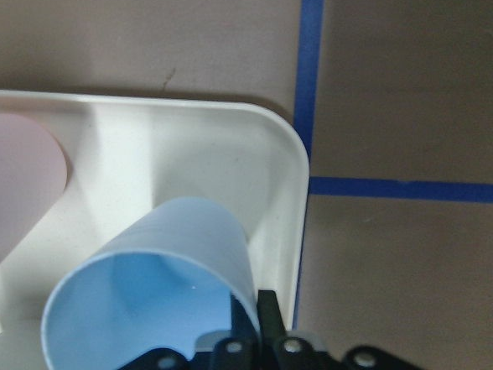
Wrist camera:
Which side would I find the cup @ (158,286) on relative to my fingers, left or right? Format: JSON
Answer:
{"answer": "left"}
